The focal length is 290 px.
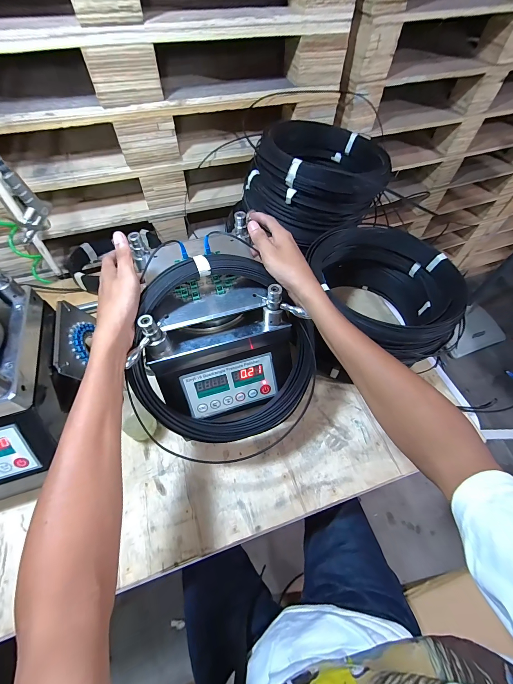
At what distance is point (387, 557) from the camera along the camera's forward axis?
1145 millimetres

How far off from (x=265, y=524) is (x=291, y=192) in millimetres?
645

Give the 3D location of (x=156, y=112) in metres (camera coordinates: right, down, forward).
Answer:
(-0.239, -0.547, 0.680)

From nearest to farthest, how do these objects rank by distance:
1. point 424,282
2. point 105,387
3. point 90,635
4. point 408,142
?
point 90,635 → point 105,387 → point 424,282 → point 408,142

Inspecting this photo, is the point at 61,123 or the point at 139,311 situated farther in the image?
the point at 61,123

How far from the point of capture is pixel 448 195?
134.6 centimetres

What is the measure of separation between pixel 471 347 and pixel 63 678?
191.3 cm

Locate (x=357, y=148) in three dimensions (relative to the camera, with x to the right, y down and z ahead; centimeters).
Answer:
(25.7, -49.5, 72.9)

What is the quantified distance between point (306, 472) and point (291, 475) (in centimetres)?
2.9

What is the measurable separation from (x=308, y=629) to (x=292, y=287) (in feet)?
1.632

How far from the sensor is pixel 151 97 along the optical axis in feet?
2.153

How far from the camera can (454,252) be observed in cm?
166.2

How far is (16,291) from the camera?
1.543 ft

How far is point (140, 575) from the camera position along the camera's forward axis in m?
0.467

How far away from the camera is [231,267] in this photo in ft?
1.297

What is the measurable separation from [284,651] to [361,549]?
8.58 inches

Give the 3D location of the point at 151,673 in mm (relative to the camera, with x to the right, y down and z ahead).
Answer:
(-340, 1076, 926)

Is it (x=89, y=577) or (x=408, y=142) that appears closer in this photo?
(x=89, y=577)

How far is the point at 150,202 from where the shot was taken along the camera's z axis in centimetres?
83.4

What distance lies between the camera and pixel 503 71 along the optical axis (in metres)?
0.847

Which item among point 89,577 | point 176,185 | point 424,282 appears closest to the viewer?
point 89,577

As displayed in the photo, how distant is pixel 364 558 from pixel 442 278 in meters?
0.558

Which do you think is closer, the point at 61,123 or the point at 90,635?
the point at 90,635
